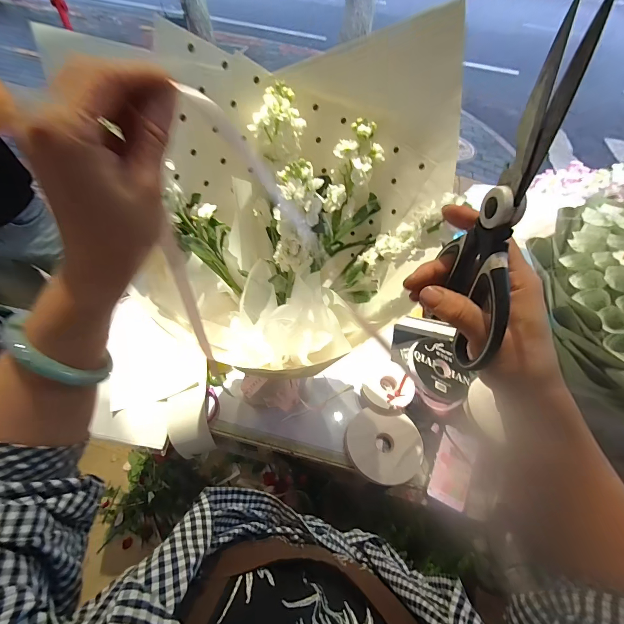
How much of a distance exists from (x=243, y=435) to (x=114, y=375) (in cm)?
28.3

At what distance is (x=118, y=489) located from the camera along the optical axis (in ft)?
3.656

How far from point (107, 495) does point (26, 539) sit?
4.132 ft

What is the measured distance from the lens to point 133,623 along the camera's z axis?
0.146 metres

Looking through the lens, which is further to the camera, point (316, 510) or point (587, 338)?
point (316, 510)

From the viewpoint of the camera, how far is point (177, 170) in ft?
1.213

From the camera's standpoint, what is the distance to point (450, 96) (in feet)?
1.146

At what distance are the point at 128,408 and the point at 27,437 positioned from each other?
43.7cm

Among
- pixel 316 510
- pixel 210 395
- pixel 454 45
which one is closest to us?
pixel 454 45

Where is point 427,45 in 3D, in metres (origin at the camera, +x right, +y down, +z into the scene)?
(0.114, -0.265, 0.342)

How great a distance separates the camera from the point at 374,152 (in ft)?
1.294

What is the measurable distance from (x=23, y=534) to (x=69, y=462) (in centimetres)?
6.2

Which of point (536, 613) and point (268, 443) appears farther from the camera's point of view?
point (268, 443)

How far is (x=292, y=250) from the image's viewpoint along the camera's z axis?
0.385 m

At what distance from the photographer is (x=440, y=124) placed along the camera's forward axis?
363 mm

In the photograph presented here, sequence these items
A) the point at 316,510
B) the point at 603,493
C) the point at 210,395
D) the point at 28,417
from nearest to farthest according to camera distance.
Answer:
1. the point at 28,417
2. the point at 603,493
3. the point at 210,395
4. the point at 316,510

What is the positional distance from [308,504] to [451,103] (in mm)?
1210

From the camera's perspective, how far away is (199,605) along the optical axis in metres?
0.200

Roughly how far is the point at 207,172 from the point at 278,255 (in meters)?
0.134

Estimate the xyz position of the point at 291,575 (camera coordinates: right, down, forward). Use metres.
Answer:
(-0.017, 0.217, 0.238)

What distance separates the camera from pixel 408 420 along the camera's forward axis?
0.620 m

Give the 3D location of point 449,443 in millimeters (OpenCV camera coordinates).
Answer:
(270, 266, 616)
